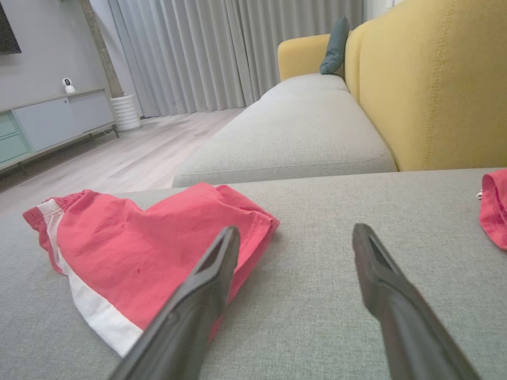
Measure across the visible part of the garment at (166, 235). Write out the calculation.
Real span ≈ 17.0 cm
Endpoints: (70, 285), (243, 196)
Span in the image = √((243 - 70)² + (285 - 196)²) = 195 px
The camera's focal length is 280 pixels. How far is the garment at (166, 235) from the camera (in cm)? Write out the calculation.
Depth = focal length × real span / span in the image = 280 × 17.0 / 195 = 24.4 cm
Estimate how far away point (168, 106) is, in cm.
387.1
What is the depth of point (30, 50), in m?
2.324
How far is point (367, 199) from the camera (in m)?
0.360
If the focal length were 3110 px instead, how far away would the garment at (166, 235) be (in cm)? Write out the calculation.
Depth = focal length × real span / span in the image = 3110 × 17.0 / 195 = 271.1 cm
